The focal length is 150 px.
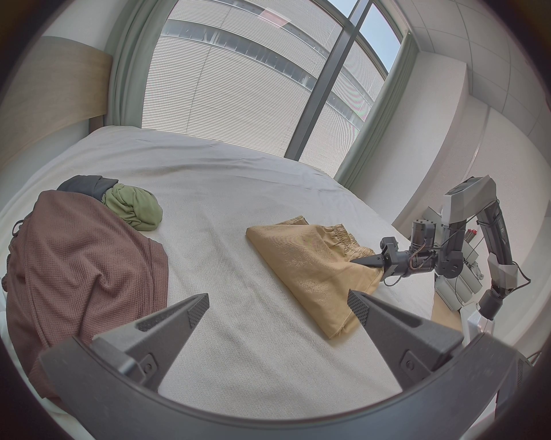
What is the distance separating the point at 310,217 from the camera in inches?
19.44

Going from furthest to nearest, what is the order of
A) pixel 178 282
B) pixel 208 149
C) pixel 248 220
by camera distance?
1. pixel 208 149
2. pixel 248 220
3. pixel 178 282

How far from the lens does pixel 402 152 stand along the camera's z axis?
1415 millimetres

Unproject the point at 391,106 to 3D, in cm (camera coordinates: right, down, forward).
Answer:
(149.3, -147.4, 129.7)

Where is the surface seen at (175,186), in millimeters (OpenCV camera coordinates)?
(-265, -91, 344)

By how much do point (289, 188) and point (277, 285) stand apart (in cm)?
47.1

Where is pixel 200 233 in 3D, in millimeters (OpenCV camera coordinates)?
(-145, 25, 268)

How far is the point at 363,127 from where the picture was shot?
1.453m

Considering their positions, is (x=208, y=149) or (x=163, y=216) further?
(x=208, y=149)

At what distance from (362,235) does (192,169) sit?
680 millimetres

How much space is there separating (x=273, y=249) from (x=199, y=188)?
0.905ft

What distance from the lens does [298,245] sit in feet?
0.879

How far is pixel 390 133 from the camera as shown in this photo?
148.8cm

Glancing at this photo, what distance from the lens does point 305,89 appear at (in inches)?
43.93

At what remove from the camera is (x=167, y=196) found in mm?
305

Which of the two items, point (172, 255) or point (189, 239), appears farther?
point (189, 239)

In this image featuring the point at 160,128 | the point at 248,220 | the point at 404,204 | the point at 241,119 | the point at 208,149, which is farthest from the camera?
the point at 404,204

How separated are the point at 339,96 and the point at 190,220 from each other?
5.774ft

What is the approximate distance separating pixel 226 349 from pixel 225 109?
1.361 meters

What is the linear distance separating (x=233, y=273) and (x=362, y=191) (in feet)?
7.087

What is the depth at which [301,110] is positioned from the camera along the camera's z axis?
1.243 metres

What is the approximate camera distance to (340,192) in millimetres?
1038

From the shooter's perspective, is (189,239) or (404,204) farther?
(404,204)
